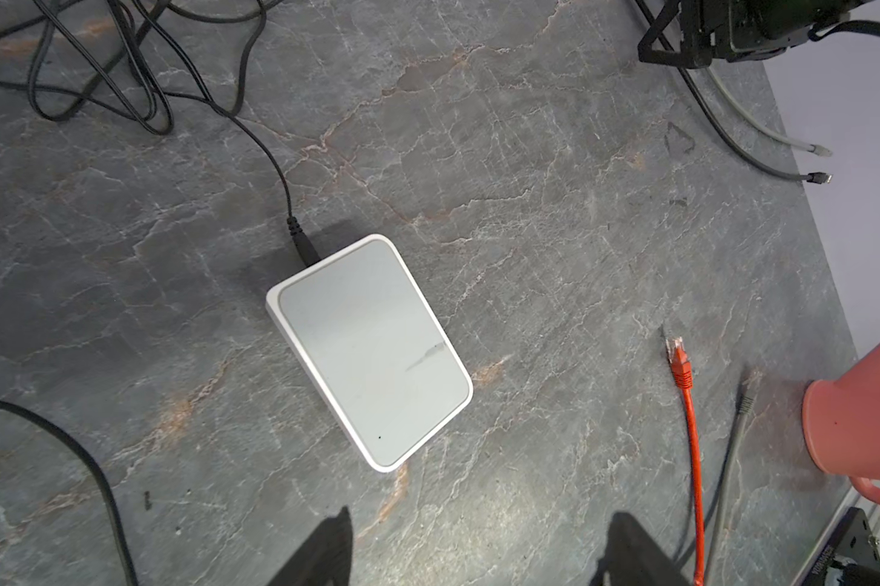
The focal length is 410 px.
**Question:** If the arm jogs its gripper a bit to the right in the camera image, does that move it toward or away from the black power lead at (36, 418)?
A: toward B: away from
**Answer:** B

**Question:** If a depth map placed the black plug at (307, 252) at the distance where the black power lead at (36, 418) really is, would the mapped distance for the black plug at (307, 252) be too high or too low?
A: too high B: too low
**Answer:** B

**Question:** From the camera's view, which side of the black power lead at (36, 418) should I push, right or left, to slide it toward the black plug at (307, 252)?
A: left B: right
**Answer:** A

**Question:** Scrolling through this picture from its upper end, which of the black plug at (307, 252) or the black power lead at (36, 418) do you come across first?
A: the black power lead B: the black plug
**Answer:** B

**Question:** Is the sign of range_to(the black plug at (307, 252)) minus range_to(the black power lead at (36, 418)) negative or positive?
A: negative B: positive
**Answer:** B

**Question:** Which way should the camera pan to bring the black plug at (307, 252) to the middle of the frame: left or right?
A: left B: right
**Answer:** A

